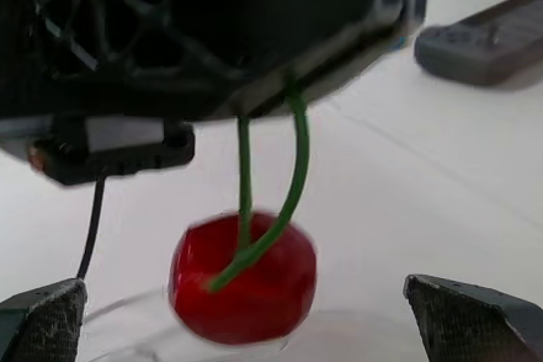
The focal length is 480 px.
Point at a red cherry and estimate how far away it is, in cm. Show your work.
Location: (267, 299)
Endpoints: (171, 267), (313, 295)
Size in the image = sqrt((313 - 171)^2 + (295 - 267)^2) = 145 px
Physical size ≈ 2.6 cm
Depth = focal length * physical size / size in the image = 480 * 2.6 / 145 = 8.6 cm
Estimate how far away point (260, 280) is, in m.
0.08
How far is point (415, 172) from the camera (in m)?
0.35
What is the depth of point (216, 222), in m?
0.09
